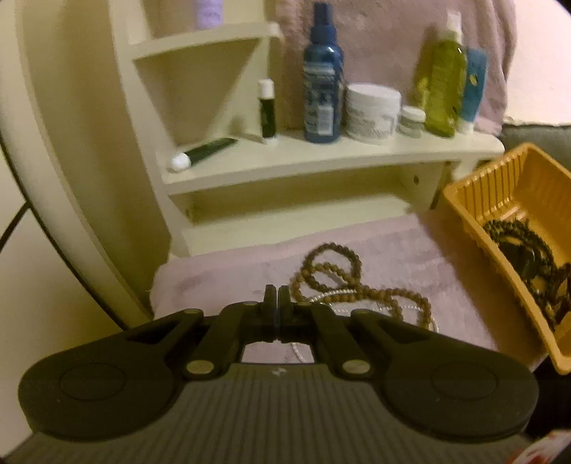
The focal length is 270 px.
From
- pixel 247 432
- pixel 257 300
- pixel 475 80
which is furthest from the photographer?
pixel 475 80

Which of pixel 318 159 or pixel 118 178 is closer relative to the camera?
pixel 318 159

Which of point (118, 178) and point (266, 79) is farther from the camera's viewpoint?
point (118, 178)

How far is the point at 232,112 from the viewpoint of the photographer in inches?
11.28

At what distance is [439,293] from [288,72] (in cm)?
28.3

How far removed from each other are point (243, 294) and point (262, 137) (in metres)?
0.171

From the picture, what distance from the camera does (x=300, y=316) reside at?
10.1cm

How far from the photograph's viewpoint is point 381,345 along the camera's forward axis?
68 millimetres

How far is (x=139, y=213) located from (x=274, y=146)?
0.224 m

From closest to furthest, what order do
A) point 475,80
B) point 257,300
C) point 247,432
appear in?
1. point 247,432
2. point 257,300
3. point 475,80

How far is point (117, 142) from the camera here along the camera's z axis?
0.272 metres

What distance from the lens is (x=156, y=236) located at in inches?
15.27

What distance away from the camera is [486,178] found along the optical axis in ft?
0.900

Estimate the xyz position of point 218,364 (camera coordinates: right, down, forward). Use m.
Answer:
(-0.016, 0.035, 0.060)

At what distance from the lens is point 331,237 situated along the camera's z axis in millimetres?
299

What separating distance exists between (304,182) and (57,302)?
39.9 cm

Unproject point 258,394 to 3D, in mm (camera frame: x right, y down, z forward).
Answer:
(-5, 37, 50)

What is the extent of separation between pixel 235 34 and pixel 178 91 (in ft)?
0.415

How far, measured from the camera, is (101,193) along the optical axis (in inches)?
12.01

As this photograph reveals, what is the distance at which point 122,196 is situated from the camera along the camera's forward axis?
0.323 metres

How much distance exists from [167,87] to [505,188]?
46.7cm

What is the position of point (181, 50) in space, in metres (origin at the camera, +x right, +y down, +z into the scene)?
(-0.106, -0.189, 0.226)

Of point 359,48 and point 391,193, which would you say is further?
point 391,193
